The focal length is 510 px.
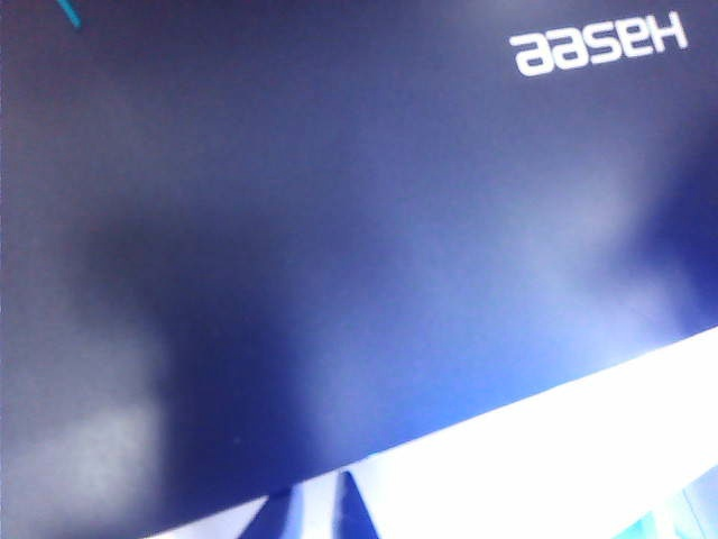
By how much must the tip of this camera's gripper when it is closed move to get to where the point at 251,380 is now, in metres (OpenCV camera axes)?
(-0.014, -0.016, 0.008)

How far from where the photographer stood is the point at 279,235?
110 mm

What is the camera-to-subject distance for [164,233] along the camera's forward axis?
0.344 ft

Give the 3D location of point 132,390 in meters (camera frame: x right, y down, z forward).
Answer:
(-0.045, 0.023, 0.099)

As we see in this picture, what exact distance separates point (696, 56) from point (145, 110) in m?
0.146

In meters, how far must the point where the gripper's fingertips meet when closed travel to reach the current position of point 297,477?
0.008

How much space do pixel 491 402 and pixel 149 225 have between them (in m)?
0.082

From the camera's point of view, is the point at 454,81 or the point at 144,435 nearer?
the point at 144,435

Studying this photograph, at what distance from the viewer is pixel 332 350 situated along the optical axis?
0.353 ft

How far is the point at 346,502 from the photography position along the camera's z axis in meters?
0.085

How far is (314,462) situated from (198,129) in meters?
0.074

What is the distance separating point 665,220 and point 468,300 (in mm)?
59

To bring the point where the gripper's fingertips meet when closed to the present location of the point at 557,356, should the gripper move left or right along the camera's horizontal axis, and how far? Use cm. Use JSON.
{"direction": "right", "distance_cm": 5.3}

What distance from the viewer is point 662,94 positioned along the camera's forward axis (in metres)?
0.138

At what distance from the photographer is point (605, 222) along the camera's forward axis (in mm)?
127

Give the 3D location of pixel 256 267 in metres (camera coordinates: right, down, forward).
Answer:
(-0.024, -0.001, 0.108)

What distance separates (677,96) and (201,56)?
12.4 cm

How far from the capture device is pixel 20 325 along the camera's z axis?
9.7 cm

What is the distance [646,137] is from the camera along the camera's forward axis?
0.135 meters

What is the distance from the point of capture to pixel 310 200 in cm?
11.3

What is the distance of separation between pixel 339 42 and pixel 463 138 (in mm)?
37

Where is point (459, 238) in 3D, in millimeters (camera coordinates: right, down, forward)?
(21, -8, 118)
